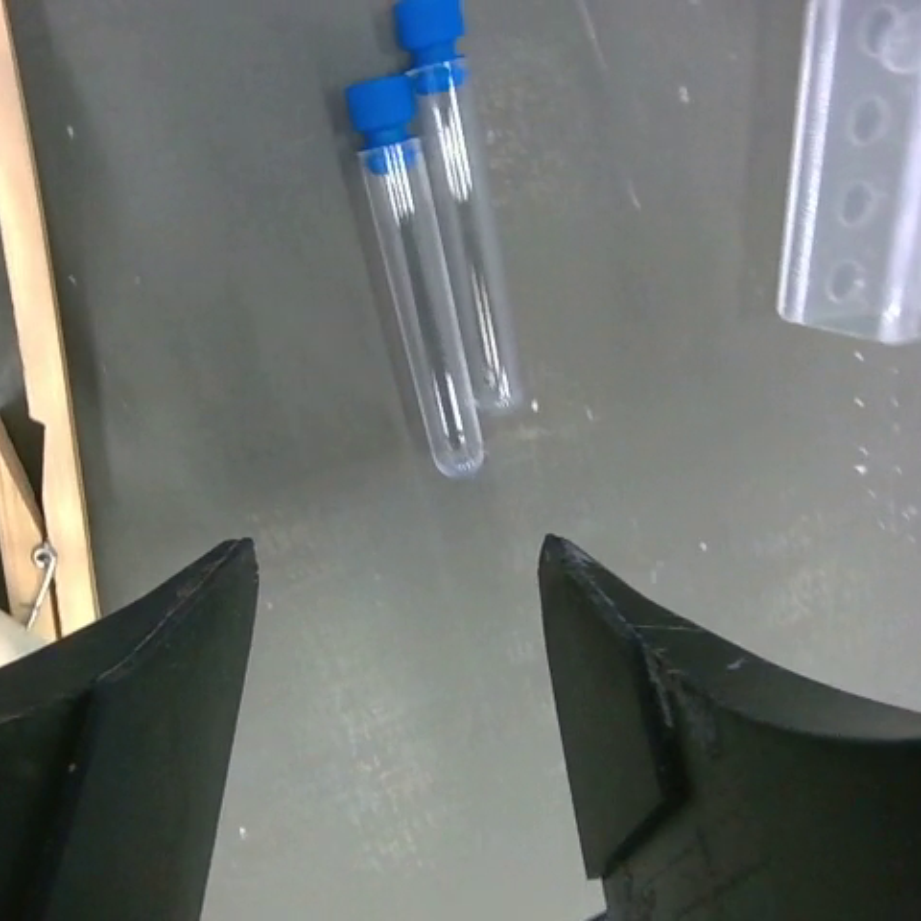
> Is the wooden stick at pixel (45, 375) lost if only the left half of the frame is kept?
No
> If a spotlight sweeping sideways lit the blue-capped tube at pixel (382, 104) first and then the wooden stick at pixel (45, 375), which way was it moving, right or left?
Left
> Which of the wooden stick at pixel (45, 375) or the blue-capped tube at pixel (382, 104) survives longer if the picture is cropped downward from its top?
The wooden stick
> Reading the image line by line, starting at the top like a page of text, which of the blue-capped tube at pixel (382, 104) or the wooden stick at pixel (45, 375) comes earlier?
The blue-capped tube
